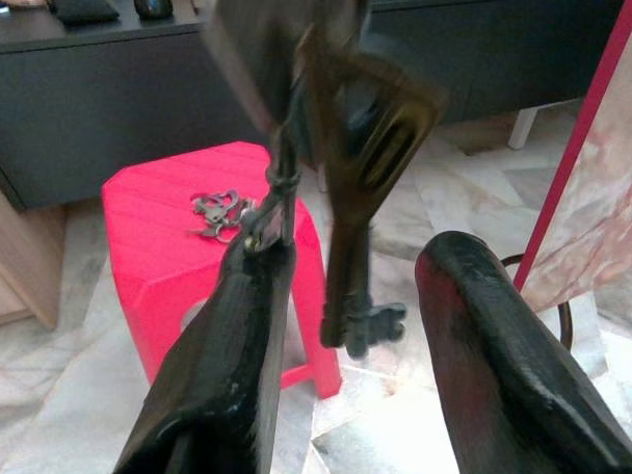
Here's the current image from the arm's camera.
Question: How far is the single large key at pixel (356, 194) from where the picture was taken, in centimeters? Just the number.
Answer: 9.4

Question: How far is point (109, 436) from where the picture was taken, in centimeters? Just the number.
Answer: 82.0

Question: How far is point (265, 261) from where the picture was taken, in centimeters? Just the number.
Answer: 8.6

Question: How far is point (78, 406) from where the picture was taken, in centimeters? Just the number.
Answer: 85.9

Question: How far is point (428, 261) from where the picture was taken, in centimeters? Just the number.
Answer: 9.6

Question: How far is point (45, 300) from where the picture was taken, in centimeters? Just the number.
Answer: 95.8

